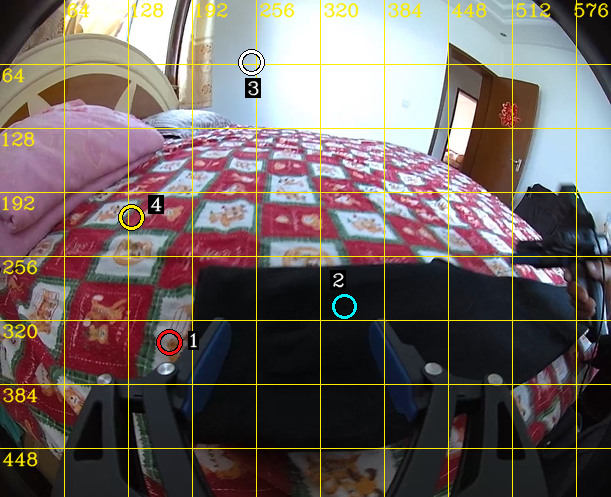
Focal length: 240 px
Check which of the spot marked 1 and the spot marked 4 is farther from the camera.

The spot marked 4.

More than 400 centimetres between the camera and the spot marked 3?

No.

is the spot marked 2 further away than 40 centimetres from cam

No.

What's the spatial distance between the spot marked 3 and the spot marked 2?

About 240.6 centimetres.

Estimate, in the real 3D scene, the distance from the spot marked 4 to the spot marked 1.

About 21.4 centimetres.

